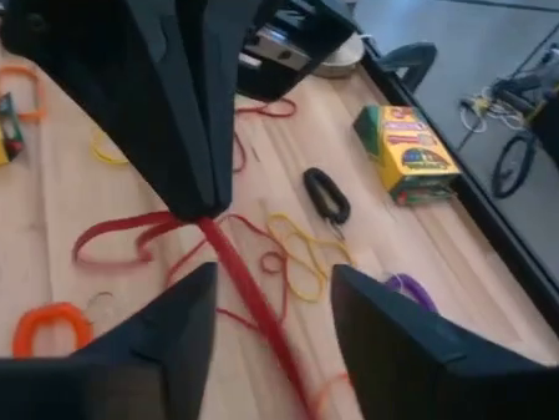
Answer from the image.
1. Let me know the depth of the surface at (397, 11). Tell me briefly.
282.4 centimetres or so.
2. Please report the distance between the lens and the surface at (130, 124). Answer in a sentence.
I'd estimate 10.3 centimetres.
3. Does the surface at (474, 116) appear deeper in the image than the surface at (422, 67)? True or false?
true
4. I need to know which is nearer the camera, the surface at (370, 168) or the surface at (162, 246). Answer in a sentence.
That would be the surface at (162, 246).
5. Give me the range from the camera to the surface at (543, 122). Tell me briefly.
Depth: 223.3 centimetres.
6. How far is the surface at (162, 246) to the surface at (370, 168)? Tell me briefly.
Best guess: 23.0 centimetres.
